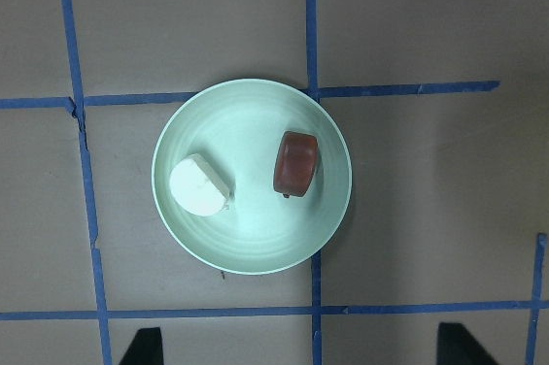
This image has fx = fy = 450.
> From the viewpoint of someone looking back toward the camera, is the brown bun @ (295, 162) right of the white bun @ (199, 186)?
no
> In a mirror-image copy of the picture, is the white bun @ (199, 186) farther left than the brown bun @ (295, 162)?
no
